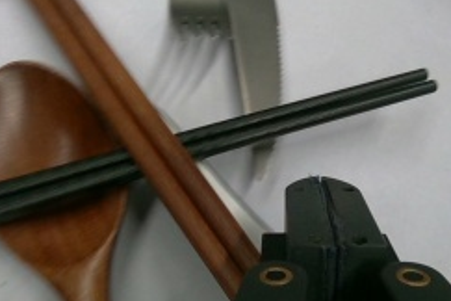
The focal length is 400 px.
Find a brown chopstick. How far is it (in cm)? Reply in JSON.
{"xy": [219, 240], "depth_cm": 9.4}
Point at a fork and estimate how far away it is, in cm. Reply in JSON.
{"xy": [197, 4], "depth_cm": 16.8}
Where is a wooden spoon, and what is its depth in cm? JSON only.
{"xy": [36, 130], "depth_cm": 12.1}
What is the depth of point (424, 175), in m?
0.155
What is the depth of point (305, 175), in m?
0.147
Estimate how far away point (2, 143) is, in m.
0.119
